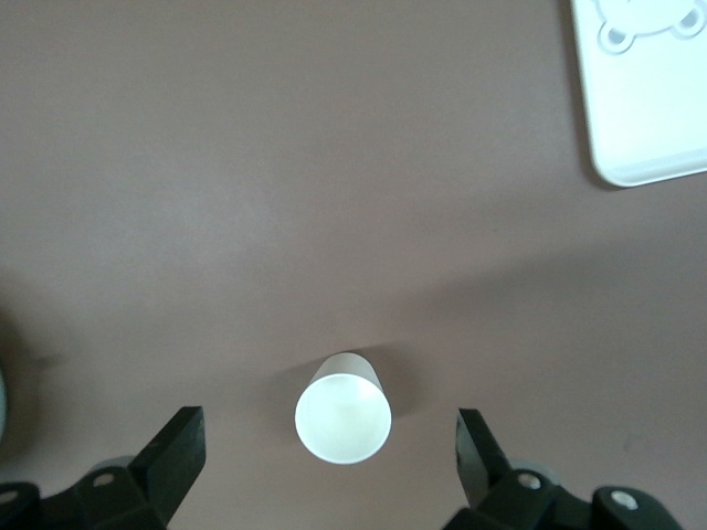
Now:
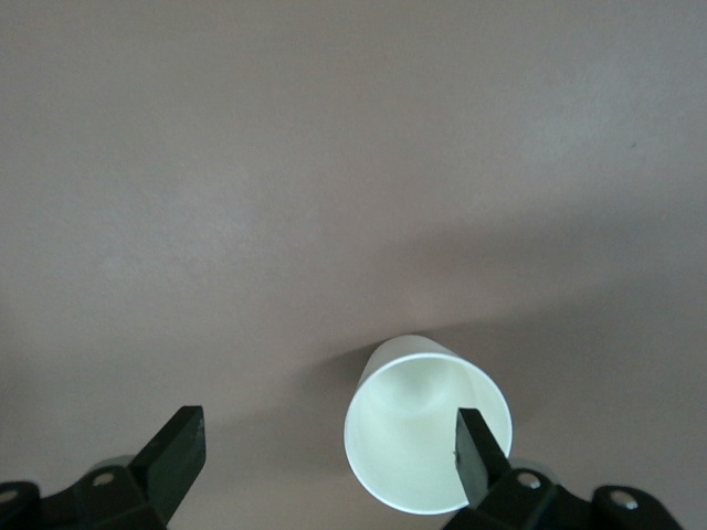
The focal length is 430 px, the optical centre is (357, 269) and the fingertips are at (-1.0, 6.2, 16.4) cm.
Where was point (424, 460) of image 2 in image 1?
[352, 432]
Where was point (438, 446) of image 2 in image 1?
[362, 423]
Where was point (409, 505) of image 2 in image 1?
[337, 458]
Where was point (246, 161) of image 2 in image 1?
[239, 238]
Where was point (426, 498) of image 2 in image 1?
[349, 453]
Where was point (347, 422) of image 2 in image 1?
[299, 408]
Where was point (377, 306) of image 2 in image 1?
[323, 333]
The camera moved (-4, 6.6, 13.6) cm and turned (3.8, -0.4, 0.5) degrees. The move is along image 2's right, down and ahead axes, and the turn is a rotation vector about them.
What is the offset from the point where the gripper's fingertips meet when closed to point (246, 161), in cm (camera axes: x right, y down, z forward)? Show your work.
Same point in image 1: (239, 238)
Lens distortion: small
With the camera's turn undone = (239, 238) rotated by (-3.8, 0.4, -0.5) degrees = (242, 268)
Parallax in y = 268 - 161 = 107 px
Pixels from centre = 268 - 269 = -1 px
Depth = (focal length * move down - pixels from centre * move ahead) / parallax = (430 * 6.6 - (-1) * 13.6) / 107 = (2838 - (-13.6)) / 107 = 2851.6 / 107 = 26.7 cm
Right of the camera = (x - centre x) * depth / focal length = (246 - 357) * 26.7 / 430 = -6.9 cm
Down from the camera = (y - centre y) * depth / focal length = (161 - 269) * 26.7 / 430 = -6.7 cm
From the fingertips = (right, down, depth) - fingertips = (-6.9, -6.7, 26.7) - (-1.0, 6.2, 16.4) = (-5.9, -12.9, 10.3) cm
Would the fingertips close on that exact spot? no
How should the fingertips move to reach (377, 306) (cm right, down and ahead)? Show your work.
Same point in image 1: (323, 333)
Lens distortion: small
With the camera's turn undone = (323, 333) rotated by (-3.8, 0.4, -0.5) degrees = (326, 363)
Parallax in y = 363 - 306 = 57 px
Pixels from centre = 363 - 269 = 94 px
Depth = (focal length * move down - pixels from centre * move ahead) / parallax = (430 * 6.6 - 94 * 13.6) / 57 = (2838 - 1278.4) / 57 = 1559.6 / 57 = 27.4 cm
Right of the camera = (x - centre x) * depth / focal length = (377 - 357) * 27.4 / 430 = 1.3 cm
Down from the camera = (y - centre y) * depth / focal length = (306 - 269) * 27.4 / 430 = 2.4 cm
From the fingertips = (right, down, depth) - fingertips = (1.3, 2.4, 27.4) - (-1.0, 6.2, 16.4) = (2.3, -3.8, 11.0) cm
Would the fingertips close on that exact spot? no
